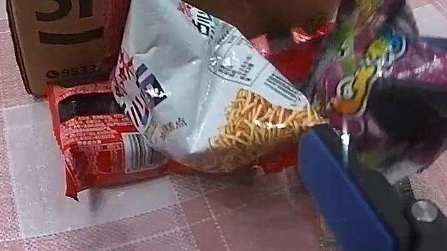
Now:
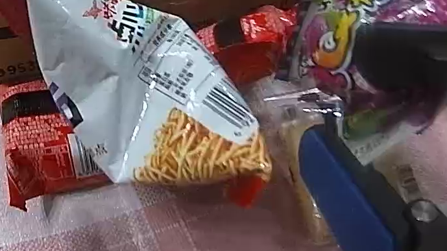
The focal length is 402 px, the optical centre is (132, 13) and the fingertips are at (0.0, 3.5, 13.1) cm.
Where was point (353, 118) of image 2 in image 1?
[362, 156]
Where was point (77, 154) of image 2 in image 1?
[130, 150]
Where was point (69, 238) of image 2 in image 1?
[113, 227]
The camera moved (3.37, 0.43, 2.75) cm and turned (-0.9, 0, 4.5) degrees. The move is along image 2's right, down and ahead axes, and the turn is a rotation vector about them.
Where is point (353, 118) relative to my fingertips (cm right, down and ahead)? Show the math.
Same point in image 1: (362, 156)
Lens distortion: too large to triangulate
Estimated depth ≈ 15.7 cm
Right of the camera ≈ 10.0 cm
Down from the camera ≈ 4.7 cm
From the fingertips = (right, down, depth) - fingertips = (10.0, 4.7, 15.7) - (0.0, 3.5, 13.1) = (10.0, 1.2, 2.6) cm
Between the fingers? no
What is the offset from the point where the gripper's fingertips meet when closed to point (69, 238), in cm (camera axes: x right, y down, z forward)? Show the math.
Same point in image 1: (113, 227)
Lens distortion: too large to triangulate
Estimated depth ≈ 19.4 cm
Right of the camera ≈ -3.5 cm
Down from the camera ≈ 12.4 cm
From the fingertips = (right, down, depth) - fingertips = (-3.5, 12.4, 19.4) - (0.0, 3.5, 13.1) = (-3.5, 8.9, 6.3) cm
Between the fingers? no
